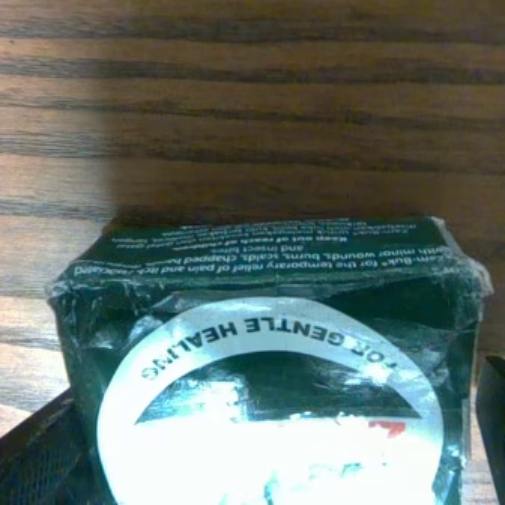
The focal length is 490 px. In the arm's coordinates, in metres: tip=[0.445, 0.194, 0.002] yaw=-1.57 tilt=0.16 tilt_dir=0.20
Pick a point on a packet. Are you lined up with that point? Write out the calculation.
Packet: pixel (268, 340)
Spot straight below the gripper: (281, 411)
Gap right in the picture ≈ -0.001 m
Gap up in the picture ≈ 0.027 m
Picture right, in the arm's axes = (cos(yaw), sin(yaw)) = (cos(-1.57), sin(-1.57)) = (0.001, -1.000)
Picture up, in the arm's axes = (-sin(yaw), cos(yaw)) = (1.000, 0.001)
Move = gap right × picture right + gap up × picture up = -0.001 × (0.001, -1.000) + 0.027 × (1.000, 0.001) = (0.027, 0.001) m
New position = tip + move = (0.445, 0.194) + (0.027, 0.001) = (0.472, 0.195) m
Distance to move = √(0.027² + 0.001²) = 0.027 m
Lined up (within 0.02 m)? 0.027 ≥ 0.02, so no
